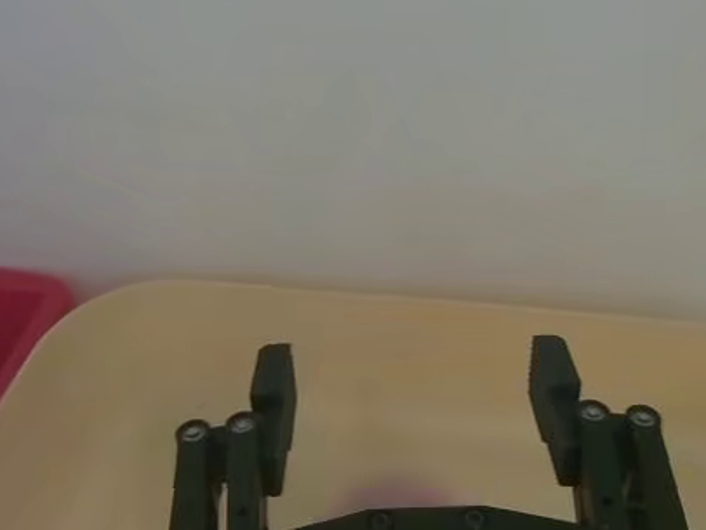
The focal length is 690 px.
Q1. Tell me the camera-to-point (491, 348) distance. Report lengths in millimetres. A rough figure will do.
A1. 318

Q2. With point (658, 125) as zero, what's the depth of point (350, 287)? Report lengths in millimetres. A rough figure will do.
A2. 73

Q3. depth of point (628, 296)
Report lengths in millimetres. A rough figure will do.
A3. 317

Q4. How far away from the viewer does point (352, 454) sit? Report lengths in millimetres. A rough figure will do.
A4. 341

